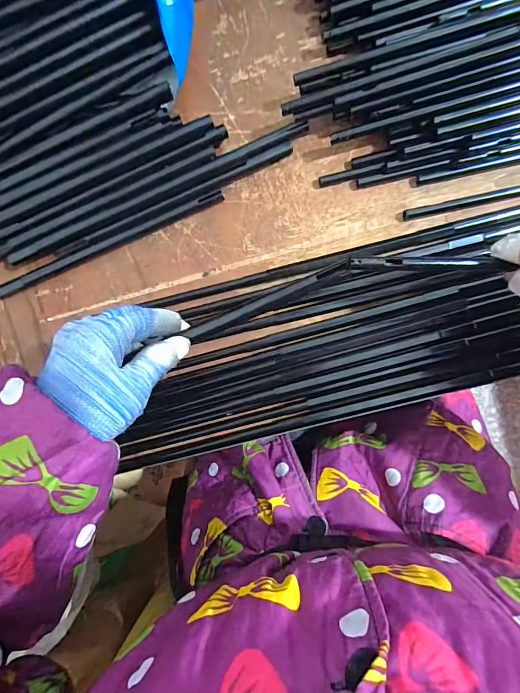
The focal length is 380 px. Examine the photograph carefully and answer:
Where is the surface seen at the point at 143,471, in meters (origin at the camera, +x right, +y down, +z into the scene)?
(-0.203, 0.218, 0.652)

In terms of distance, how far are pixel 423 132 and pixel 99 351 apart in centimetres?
30.7

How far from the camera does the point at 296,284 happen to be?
0.350 metres

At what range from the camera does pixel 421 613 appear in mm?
199

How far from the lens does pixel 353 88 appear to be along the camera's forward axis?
319 millimetres

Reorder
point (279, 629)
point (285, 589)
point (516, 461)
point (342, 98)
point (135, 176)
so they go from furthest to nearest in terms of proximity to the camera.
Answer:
1. point (516, 461)
2. point (135, 176)
3. point (342, 98)
4. point (285, 589)
5. point (279, 629)

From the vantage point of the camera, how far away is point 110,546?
0.531 metres

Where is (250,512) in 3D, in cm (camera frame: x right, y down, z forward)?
(-1.0, 17.0, 38.5)

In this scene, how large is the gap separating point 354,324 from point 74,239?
26.4 centimetres

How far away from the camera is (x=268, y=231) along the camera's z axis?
0.353m

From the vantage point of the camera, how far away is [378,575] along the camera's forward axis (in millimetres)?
231

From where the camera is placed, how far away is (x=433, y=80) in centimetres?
31.8

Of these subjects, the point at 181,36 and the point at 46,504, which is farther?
the point at 181,36

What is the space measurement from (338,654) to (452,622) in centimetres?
6.0

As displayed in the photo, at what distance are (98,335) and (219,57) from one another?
0.298m

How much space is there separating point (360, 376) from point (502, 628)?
194 mm

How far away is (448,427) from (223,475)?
253 millimetres

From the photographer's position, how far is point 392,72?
0.324 m

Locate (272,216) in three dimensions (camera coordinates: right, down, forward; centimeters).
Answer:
(1.1, -11.7, 35.3)

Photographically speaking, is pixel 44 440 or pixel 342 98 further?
pixel 342 98

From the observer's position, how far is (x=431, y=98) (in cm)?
31.9

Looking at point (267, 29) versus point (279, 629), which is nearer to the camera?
point (279, 629)

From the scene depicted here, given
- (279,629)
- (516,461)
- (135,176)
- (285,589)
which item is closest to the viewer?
(279,629)
